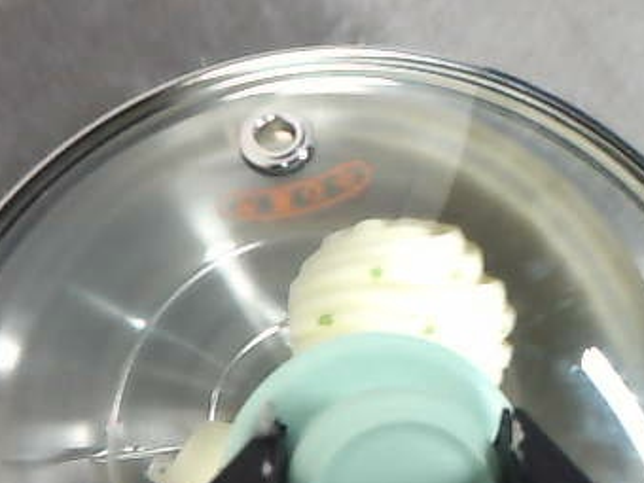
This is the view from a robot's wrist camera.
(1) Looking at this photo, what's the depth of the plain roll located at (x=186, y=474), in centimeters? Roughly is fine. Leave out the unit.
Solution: 20
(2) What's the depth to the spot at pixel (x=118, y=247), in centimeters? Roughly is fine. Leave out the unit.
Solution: 19
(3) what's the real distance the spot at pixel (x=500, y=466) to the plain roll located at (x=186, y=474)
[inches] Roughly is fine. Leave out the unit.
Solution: 4
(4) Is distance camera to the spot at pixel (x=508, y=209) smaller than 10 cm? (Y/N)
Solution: N
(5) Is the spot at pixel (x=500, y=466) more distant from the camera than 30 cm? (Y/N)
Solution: N
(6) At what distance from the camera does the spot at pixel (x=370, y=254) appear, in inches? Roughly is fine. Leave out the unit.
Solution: 6
